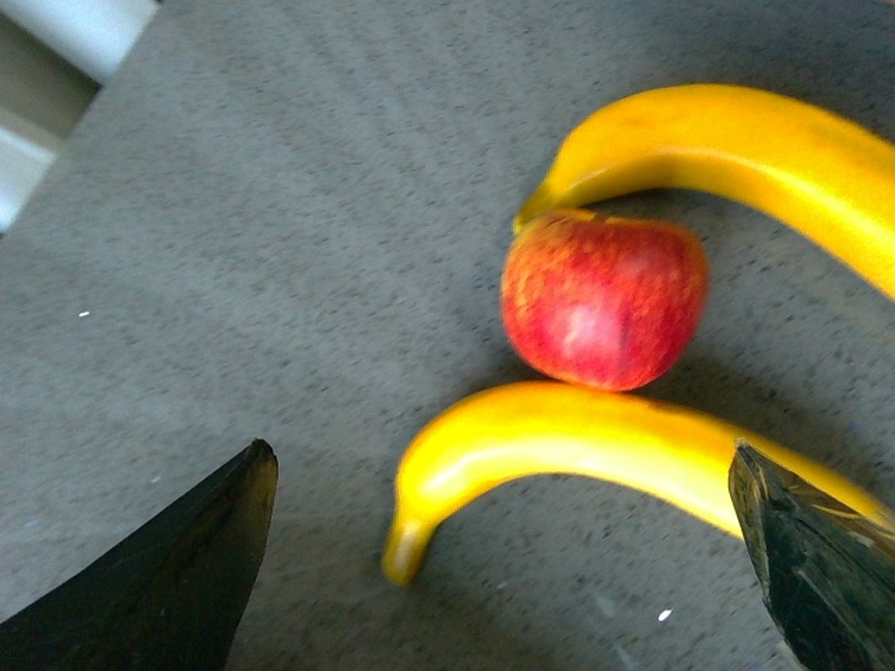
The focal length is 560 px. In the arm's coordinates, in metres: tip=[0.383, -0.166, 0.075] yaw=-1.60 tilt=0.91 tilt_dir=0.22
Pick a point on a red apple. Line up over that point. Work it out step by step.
Red apple: pixel (604, 292)
Spot straight below the gripper: (568, 510)
Gap right in the picture ≈ 0.022 m
Gap up in the picture ≈ 0.064 m
Picture right, in the arm's axes = (cos(yaw), sin(yaw)) = (cos(-1.60), sin(-1.60)) = (-0.029, -1.000)
Picture up, in the arm's axes = (-sin(yaw), cos(yaw)) = (1.000, -0.029)
Move = gap right × picture right + gap up × picture up = 0.022 × (-0.029, -1.000) + 0.064 × (1.000, -0.029) = (0.063, -0.024) m
Goal = tip + move = (0.383, -0.166) + (0.063, -0.024) = (0.446, -0.190) m
Distance to move = √(0.063² + (-0.024)²) = 0.067 m
Lined up to begin with (within 0.02 m)? 0.067 ≥ 0.02, so no
